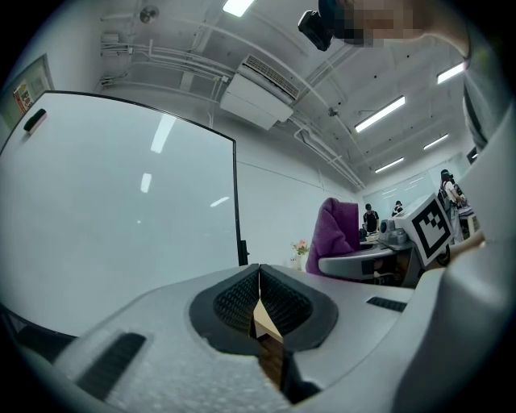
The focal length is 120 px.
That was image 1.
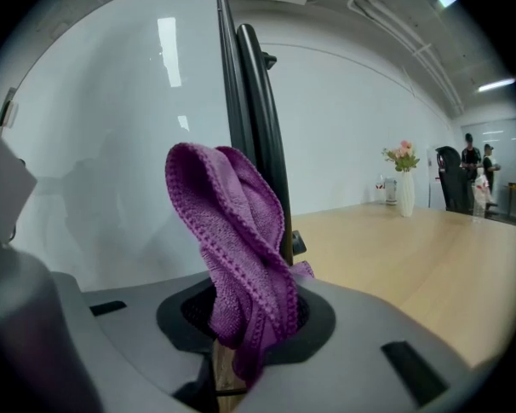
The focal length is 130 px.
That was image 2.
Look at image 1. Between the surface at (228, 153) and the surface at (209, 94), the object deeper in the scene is the surface at (209, 94).
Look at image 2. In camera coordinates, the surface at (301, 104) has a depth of 0.72 meters.
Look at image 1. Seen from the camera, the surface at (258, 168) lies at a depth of 1.66 meters.
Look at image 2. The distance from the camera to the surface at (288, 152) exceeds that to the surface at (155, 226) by 0.33 meters.
